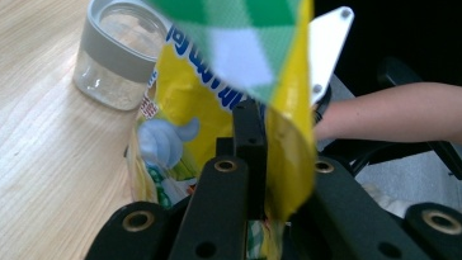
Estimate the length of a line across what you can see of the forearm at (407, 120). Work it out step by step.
Physical size ≈ 7.1 cm
Endpoints: (405, 141), (412, 84)
Apparent size = sqrt((412 - 405)^2 + (141 - 84)^2) = 57 px
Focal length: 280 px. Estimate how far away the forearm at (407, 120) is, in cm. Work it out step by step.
Distance from the camera = focal length * physical size / apparent size = 280 * 7.1 / 57 = 34.9 cm
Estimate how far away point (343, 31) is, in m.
0.183
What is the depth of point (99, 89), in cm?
26.7
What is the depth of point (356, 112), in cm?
32.6
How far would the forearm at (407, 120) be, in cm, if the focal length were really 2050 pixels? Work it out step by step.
Distance from the camera = focal length * physical size / apparent size = 2050 * 7.1 / 57 = 255.4 cm
